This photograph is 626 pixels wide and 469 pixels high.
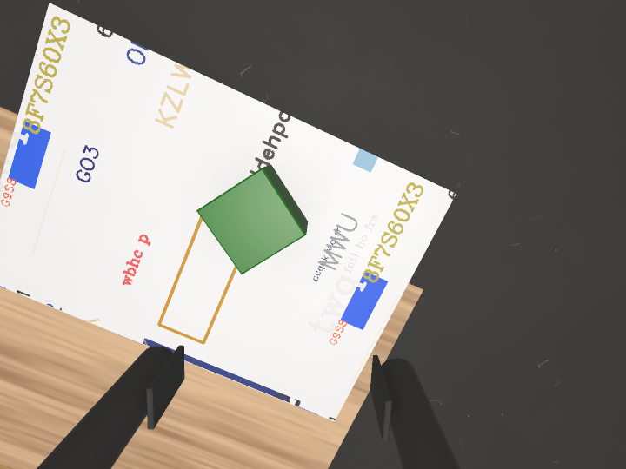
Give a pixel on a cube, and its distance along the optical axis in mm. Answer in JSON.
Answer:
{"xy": [255, 219], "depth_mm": 152}

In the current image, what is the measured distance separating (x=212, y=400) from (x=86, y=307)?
0.087 metres

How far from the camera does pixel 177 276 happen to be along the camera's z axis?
190 mm

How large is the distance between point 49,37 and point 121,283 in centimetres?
11.3

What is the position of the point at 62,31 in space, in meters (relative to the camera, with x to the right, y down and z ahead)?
(-0.108, -0.087, 0.167)

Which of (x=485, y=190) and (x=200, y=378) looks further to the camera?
(x=200, y=378)

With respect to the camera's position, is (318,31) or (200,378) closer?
(318,31)

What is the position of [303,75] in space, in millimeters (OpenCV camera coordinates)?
(-5, -77, 188)

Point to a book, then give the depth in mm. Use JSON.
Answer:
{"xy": [145, 242], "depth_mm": 186}

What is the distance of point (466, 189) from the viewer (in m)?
0.199

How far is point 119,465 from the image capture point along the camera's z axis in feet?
0.768

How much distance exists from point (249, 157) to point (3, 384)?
0.198 m

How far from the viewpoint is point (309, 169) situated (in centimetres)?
17.8

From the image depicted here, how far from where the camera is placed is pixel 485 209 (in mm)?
201

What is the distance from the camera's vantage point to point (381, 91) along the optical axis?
7.45 inches

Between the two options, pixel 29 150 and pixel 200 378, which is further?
pixel 200 378

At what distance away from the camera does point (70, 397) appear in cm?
22.4

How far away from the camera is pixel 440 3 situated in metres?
0.181

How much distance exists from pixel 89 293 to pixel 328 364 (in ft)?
0.408
